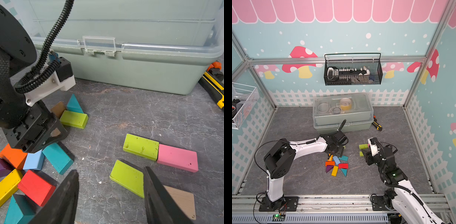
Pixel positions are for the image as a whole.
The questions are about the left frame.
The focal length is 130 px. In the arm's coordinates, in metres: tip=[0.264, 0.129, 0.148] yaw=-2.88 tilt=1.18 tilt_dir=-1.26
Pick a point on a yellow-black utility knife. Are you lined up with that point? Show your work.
Yellow-black utility knife: at (220, 92)
Going straight down, the gripper lands at: (120, 202)
Error right in the image: about 0.228 m
Error up in the image: about 0.180 m
Image right, in the arm's axes = (cos(yaw), sin(yaw)) = (cos(-2.88), sin(-2.88)) = (-0.966, -0.259)
Image up, in the arm's axes = (-sin(yaw), cos(yaw)) = (0.259, -0.966)
Move = error right * image right + error up * image up = 0.228 * (-0.966, -0.259) + 0.180 * (0.259, -0.966) = (-0.174, -0.233) m
Goal = tip + move = (0.264, 0.129) + (-0.174, -0.233) = (0.090, -0.104) m
Distance to move = sqrt((-0.174)^2 + (-0.233)^2) = 0.291 m
Lined up (within 0.02 m)? 0.291 >= 0.02, so no
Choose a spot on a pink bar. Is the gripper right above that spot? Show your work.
Pink bar: at (177, 158)
Going straight down, the gripper lands at: (120, 202)
Error right in the image: about 0.099 m
Error up in the image: about 0.055 m
Image right, in the arm's axes = (cos(yaw), sin(yaw)) = (cos(-2.88), sin(-2.88)) = (-0.966, -0.259)
Image up, in the arm's axes = (-sin(yaw), cos(yaw)) = (0.259, -0.966)
Move = error right * image right + error up * image up = 0.099 * (-0.966, -0.259) + 0.055 * (0.259, -0.966) = (-0.081, -0.079) m
Goal = tip + move = (0.264, 0.129) + (-0.081, -0.079) = (0.183, 0.050) m
Distance to move = sqrt((-0.081)^2 + (-0.079)^2) = 0.113 m
Lined up (within 0.02 m)? 0.113 >= 0.02, so no
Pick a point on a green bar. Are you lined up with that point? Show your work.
Green bar: at (141, 146)
Going straight down, the gripper lands at: (120, 202)
Error right in the image: about 0.043 m
Error up in the image: about 0.078 m
Image right, in the arm's axes = (cos(yaw), sin(yaw)) = (cos(-2.88), sin(-2.88)) = (-0.966, -0.259)
Image up, in the arm's axes = (-sin(yaw), cos(yaw)) = (0.259, -0.966)
Move = error right * image right + error up * image up = 0.043 * (-0.966, -0.259) + 0.078 * (0.259, -0.966) = (-0.021, -0.086) m
Goal = tip + move = (0.264, 0.129) + (-0.021, -0.086) = (0.243, 0.043) m
Distance to move = sqrt((-0.021)^2 + (-0.086)^2) = 0.089 m
Lined up (within 0.02 m)? 0.089 >= 0.02, so no
